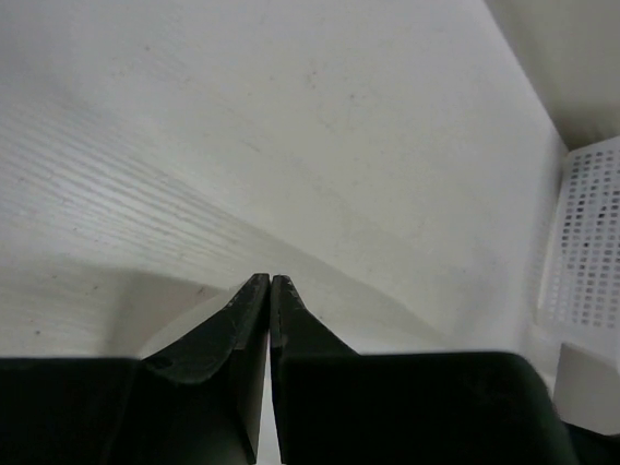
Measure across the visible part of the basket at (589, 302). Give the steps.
Actual size ~ 29.4 cm
Edges: (588, 146), (588, 352)
Size in pixels = 352 - 146 = 206 px
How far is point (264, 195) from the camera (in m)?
0.255
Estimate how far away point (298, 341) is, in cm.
8.6
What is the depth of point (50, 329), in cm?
18.0
